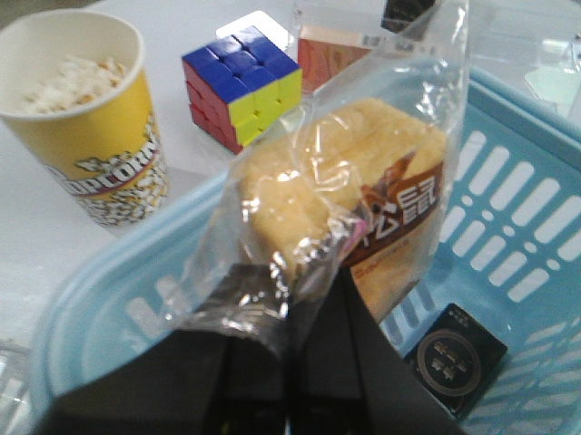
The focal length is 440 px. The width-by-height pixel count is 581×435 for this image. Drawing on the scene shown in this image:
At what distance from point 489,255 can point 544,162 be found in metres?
0.108

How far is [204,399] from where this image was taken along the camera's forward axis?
0.065m

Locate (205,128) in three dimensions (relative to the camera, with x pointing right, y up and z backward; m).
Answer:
(-0.096, 0.077, -0.498)

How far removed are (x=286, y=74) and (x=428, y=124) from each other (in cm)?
31.6

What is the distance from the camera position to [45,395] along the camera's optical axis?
0.616 feet

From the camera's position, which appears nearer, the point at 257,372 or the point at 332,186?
the point at 257,372

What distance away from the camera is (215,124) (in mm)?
470

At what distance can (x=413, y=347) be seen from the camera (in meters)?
0.357

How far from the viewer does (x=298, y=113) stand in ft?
0.454

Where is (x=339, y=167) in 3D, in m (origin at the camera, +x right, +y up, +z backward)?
(0.013, 0.008, -0.122)

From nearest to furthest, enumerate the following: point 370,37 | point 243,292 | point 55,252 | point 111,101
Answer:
point 243,292 → point 111,101 → point 55,252 → point 370,37

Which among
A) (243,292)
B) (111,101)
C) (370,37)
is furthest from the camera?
(370,37)

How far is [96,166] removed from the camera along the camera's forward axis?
0.351 metres

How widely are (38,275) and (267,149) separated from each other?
382mm

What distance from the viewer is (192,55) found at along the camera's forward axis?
452 millimetres

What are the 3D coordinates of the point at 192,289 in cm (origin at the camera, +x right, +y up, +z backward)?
(-2.4, -2.2, -10.8)

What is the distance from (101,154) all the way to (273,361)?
1.000 ft

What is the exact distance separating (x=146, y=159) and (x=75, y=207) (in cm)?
12.9

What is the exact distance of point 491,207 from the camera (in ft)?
1.125

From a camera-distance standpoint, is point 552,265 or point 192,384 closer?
point 192,384

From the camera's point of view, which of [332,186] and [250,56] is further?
[250,56]

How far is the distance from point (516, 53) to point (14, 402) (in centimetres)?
66.8

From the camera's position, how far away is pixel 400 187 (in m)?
0.128
